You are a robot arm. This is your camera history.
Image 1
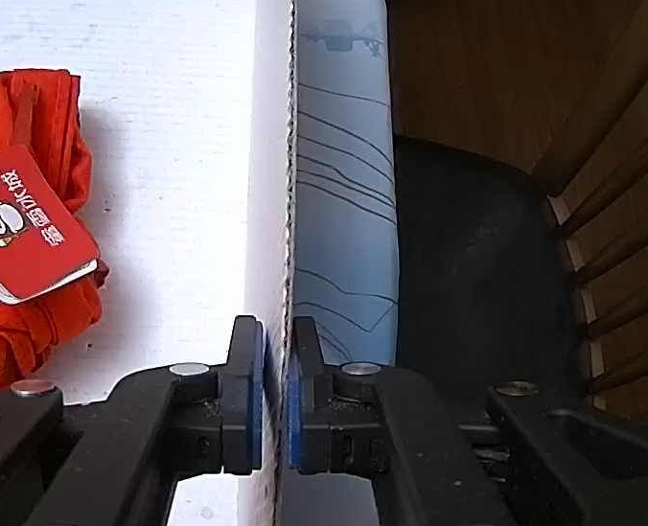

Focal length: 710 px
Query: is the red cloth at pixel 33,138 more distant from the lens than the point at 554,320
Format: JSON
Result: {"answer": false}
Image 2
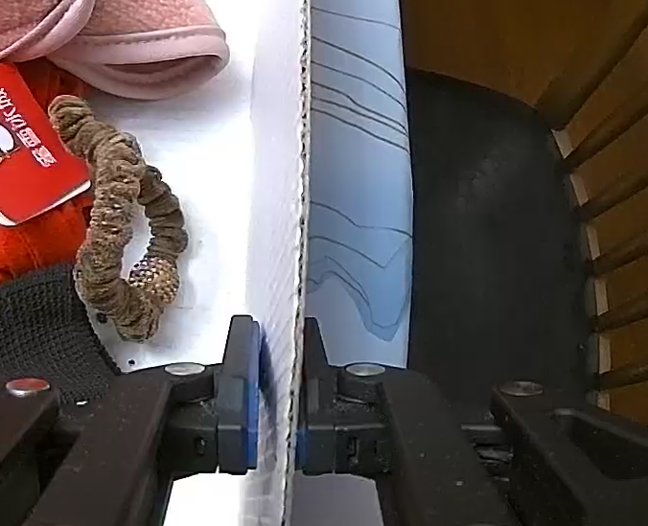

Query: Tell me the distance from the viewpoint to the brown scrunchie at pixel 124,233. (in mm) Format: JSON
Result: {"answer_mm": 171}
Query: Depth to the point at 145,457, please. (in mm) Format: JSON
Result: {"answer_mm": 75}
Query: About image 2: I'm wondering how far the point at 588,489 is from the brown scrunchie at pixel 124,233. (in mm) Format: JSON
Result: {"answer_mm": 132}
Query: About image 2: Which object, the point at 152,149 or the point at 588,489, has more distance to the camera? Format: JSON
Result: {"answer": "point at 152,149"}
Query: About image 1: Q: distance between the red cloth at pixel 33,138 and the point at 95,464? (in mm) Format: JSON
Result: {"answer_mm": 179}
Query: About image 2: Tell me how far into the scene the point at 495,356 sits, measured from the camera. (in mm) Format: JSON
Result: {"answer_mm": 575}
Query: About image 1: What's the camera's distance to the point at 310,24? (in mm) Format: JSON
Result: {"answer_mm": 306}
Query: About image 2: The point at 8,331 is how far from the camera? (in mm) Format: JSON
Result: {"answer_mm": 178}
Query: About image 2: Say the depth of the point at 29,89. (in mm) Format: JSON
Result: {"answer_mm": 205}
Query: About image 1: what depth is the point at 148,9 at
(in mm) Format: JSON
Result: {"answer_mm": 296}
